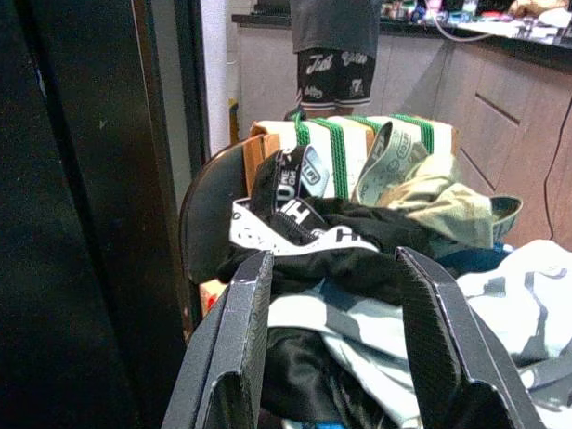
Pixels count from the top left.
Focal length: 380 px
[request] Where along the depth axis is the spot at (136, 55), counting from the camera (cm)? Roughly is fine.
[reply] Close to 27 cm.
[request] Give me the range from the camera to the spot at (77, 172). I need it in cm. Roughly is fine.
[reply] The spot at (77, 172) sits about 24 cm away.
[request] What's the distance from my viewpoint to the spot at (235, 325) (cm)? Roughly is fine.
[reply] It's about 8 cm away.
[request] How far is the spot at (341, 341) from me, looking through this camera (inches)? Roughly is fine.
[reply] About 11 in.
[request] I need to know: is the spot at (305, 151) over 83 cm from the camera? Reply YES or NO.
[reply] NO.
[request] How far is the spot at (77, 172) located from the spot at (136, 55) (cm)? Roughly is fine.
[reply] It's about 10 cm.
